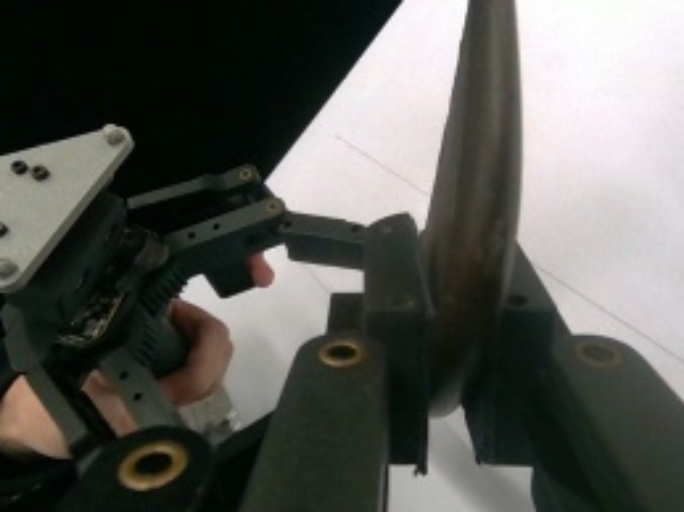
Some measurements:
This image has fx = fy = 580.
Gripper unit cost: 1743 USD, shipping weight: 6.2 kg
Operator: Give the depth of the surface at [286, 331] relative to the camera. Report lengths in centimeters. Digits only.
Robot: 41.2
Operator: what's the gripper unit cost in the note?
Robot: The gripper unit cost is 1743 USD.
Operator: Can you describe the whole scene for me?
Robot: A dark two-jaw gripper in the foreground is clamped on a long, brownish, shiny object held upright. To the left, a person's hand is on a second dark gripper mechanism with a light metal plate on top. The background is a pale surface with thin lines, with a black area at the upper left.
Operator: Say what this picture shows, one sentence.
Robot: A close-up of dark gripper jaws holding a long brownish object, with another hand-held gripper off to the left over a pale surface.
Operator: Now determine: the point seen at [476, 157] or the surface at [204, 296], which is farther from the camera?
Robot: surface at [204, 296]
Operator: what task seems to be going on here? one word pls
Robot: Grasping
